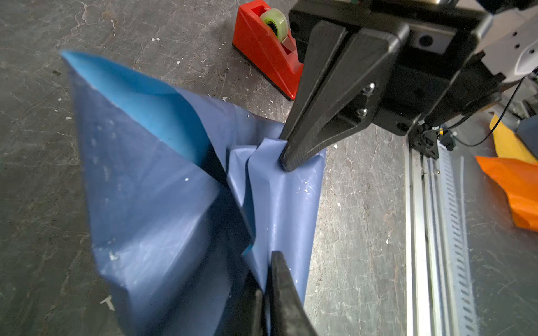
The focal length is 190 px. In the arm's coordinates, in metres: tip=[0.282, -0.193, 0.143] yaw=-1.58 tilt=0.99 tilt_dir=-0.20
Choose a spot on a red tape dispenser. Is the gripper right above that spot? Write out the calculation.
Red tape dispenser: pixel (262, 55)
Going straight down, the gripper lands at: (268, 266)
Gap right in the picture ≈ 0.017 m, ignoring height (the point only appears left of the landing spot because of the viewpoint)
Gap up in the picture ≈ 0.297 m
Picture right, in the arm's axes = (cos(yaw), sin(yaw)) = (cos(-1.58), sin(-1.58)) = (-0.009, -1.000)
Picture up, in the arm's axes = (-sin(yaw), cos(yaw)) = (1.000, -0.009)
Move = gap right × picture right + gap up × picture up = 0.017 × (-0.009, -1.000) + 0.297 × (1.000, -0.009) = (0.297, -0.020) m
Target = tip + move = (0.282, -0.193) + (0.297, -0.020) = (0.579, -0.213) m
Length of the move = √(0.297² + (-0.020)²) = 0.298 m
Lined up (within 0.02 m)? 0.298 ≥ 0.02, so no
